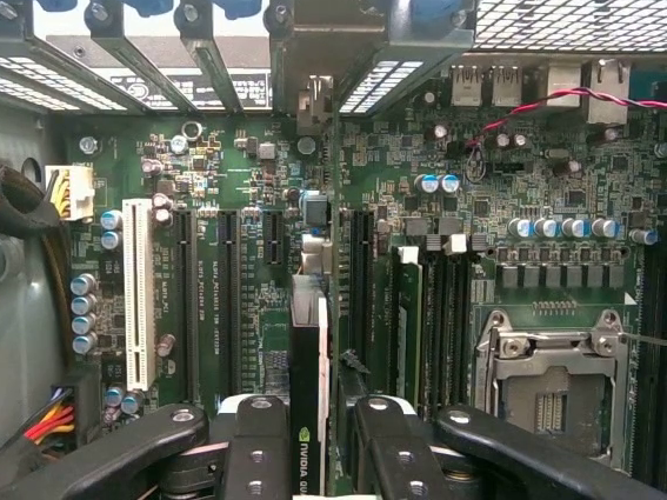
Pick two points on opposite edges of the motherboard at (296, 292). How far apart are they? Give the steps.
Physical size ≈ 27.3 cm
Edge pixels: (71, 308), (643, 268)
Apparent size = √((643 - 71)² + (308 - 268)²) = 573 px
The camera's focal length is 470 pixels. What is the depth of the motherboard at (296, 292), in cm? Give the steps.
Distance = focal length · physical size / apparent size = 470 · 27.3 / 573 = 22.4 cm
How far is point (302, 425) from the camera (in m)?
0.13
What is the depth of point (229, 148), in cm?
21.4
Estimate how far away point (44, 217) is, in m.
0.17
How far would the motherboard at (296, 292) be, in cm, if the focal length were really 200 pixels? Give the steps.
Distance = focal length · physical size / apparent size = 200 · 27.3 / 573 = 9.5 cm
